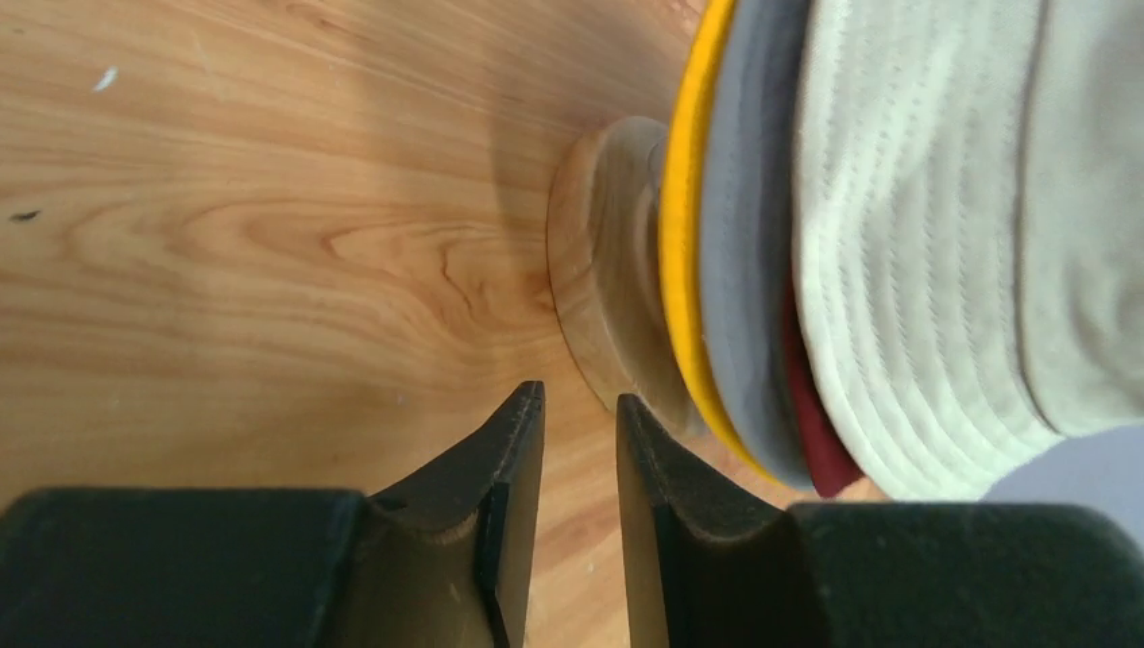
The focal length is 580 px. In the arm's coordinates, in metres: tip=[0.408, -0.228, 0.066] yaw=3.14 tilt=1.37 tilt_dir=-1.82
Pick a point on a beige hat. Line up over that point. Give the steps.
Beige hat: pixel (970, 118)
Going straight down, the gripper lands at: (446, 428)
Error right in the picture: about 0.029 m
Error up in the picture: about 0.060 m
Picture right, in the arm's axes = (cos(yaw), sin(yaw)) = (cos(3.14), sin(3.14)) = (-1.000, 0.002)
Picture up, in the arm's axes = (-sin(yaw), cos(yaw)) = (-0.002, -1.000)
Move = error right * picture right + error up * picture up = 0.029 * (-1.000, 0.002) + 0.060 * (-0.002, -1.000) = (-0.029, -0.060) m
New position = tip + move = (0.408, -0.228) + (-0.029, -0.060) = (0.379, -0.288) m
Length of the move = sqrt((-0.029)^2 + (-0.060)^2) = 0.067 m
Lined up before moving (within 0.02 m)? 0.067 >= 0.02, so no
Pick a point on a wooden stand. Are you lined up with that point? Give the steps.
Wooden stand: pixel (606, 185)
Going straight down, the gripper lands at: (446, 428)
Error right in the picture: about 0.053 m
Error up in the picture: about 0.110 m
Picture right, in the arm's axes = (cos(yaw), sin(yaw)) = (cos(3.14), sin(3.14)) = (-1.000, 0.002)
Picture up, in the arm's axes = (-sin(yaw), cos(yaw)) = (-0.002, -1.000)
Move = error right * picture right + error up * picture up = 0.053 * (-1.000, 0.002) + 0.110 * (-0.002, -1.000) = (-0.053, -0.110) m
New position = tip + move = (0.408, -0.228) + (-0.053, -0.110) = (0.355, -0.338) m
Length of the move = sqrt((-0.053)^2 + (-0.110)^2) = 0.122 m
Lined up (within 0.02 m)? 0.122 >= 0.02, so no
